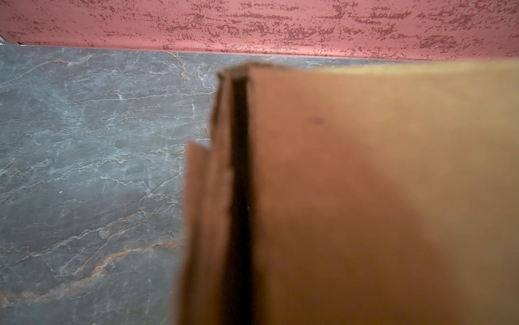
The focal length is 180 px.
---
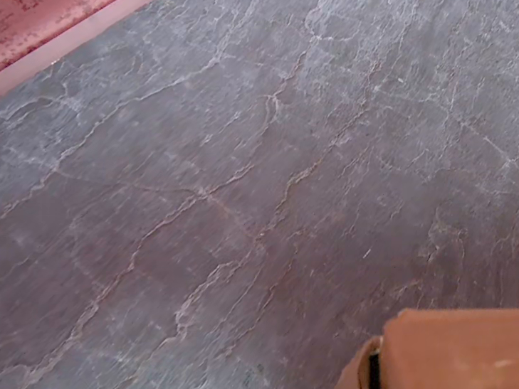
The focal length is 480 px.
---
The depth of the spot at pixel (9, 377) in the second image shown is 27.2 centimetres.
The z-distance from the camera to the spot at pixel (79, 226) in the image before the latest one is 17.2 centimetres.
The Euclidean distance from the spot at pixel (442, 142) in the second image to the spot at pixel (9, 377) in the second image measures 25.0 centimetres.
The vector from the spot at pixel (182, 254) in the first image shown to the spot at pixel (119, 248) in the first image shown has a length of 5.8 centimetres.
